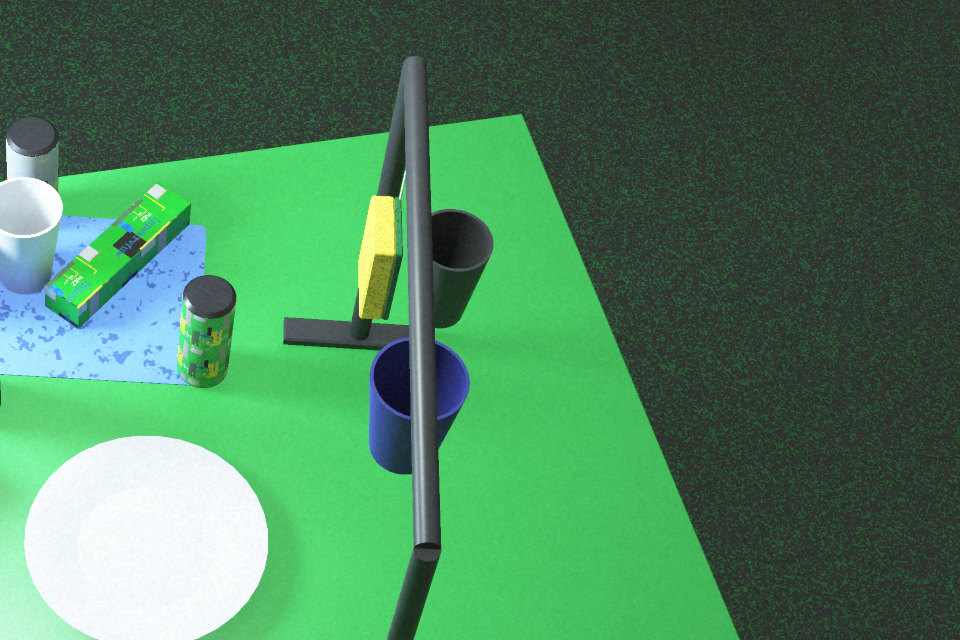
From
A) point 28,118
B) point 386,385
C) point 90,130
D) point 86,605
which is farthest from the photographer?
point 90,130

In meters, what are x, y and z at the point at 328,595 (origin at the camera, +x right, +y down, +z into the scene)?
(-0.149, 0.270, 1.992)

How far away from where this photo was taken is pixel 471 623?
200.1 cm

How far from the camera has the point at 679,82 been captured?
11.407ft

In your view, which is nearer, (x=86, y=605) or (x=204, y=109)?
(x=86, y=605)

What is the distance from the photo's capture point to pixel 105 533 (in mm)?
1986

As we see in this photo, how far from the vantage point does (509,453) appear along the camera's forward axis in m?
2.122

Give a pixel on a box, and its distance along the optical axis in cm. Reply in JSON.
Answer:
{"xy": [117, 255], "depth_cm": 213.5}

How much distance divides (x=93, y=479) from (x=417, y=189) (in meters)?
0.511

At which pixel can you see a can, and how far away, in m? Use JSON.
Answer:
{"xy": [206, 331], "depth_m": 2.016}

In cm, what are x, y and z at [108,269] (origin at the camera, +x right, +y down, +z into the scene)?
(-38.9, -5.3, 212.2)

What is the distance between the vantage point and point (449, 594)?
2.015 metres

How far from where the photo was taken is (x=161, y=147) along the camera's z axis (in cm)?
320.7

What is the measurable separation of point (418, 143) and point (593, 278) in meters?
1.465

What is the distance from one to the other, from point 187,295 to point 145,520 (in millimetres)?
226

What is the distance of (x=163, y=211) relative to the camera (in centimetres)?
217.8

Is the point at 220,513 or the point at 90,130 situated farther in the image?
the point at 90,130

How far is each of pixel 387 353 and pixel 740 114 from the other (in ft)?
6.269

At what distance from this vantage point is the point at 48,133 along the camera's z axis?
209.1cm
